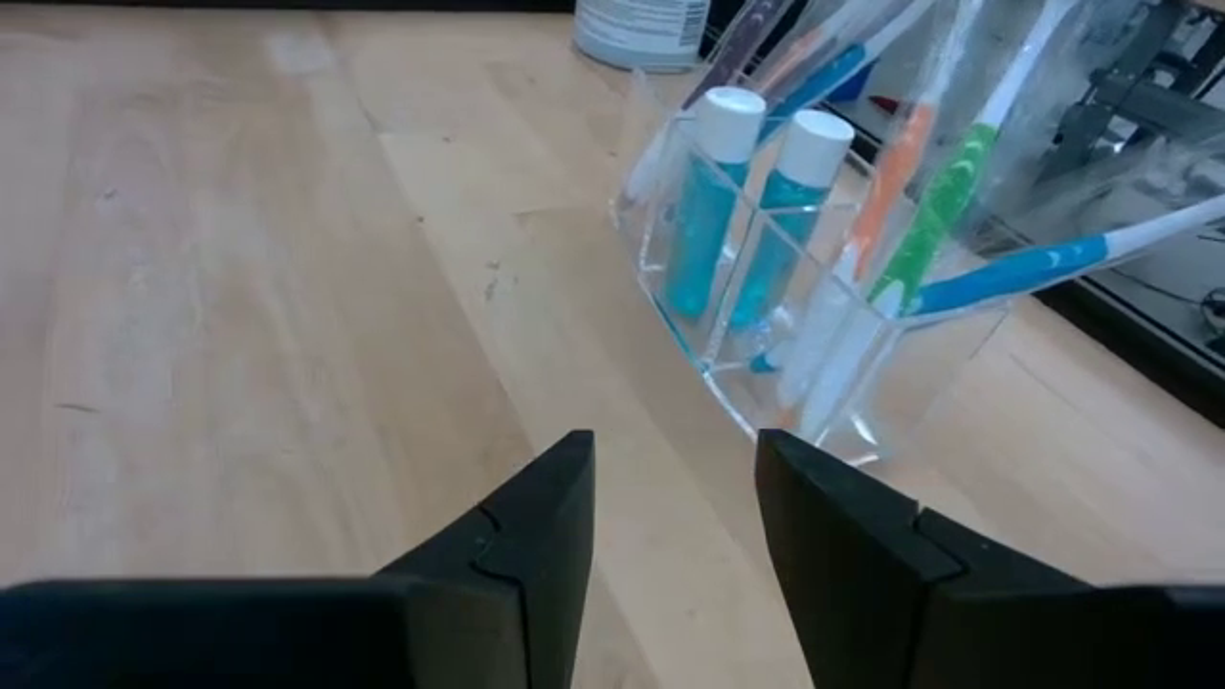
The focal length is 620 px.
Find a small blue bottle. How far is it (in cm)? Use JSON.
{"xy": [730, 111], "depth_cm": 21.7}
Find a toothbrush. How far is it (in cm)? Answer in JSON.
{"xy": [1040, 266], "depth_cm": 17.6}
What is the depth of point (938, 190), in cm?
18.4
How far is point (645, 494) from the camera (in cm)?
20.9
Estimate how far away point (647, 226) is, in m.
0.282
